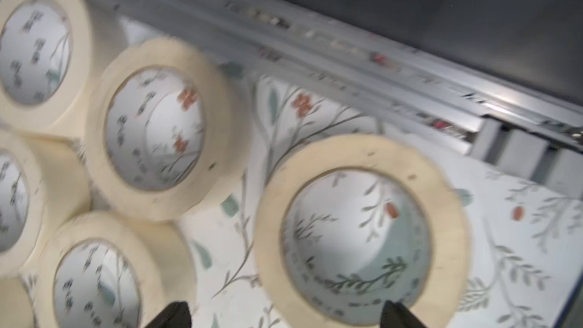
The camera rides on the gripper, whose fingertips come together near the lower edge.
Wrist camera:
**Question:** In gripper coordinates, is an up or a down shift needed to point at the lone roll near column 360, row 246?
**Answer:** down

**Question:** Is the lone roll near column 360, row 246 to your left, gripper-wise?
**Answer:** Nope

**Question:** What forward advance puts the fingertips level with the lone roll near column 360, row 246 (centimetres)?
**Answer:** 7

